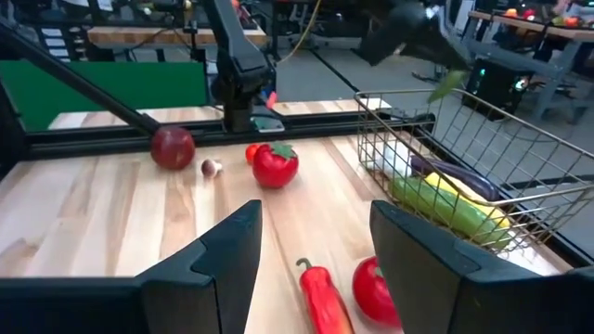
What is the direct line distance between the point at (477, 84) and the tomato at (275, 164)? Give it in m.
Looks like 3.101 m.
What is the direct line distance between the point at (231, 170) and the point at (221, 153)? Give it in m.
Looks like 0.058 m.
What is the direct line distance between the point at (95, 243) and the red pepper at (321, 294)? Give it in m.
Looks like 0.278 m.
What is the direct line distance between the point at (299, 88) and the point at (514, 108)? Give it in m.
Looks like 2.020 m.
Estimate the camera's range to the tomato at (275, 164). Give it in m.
Roughly 0.437 m from the viewpoint.
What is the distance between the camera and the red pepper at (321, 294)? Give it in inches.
The depth is 11.3 in.
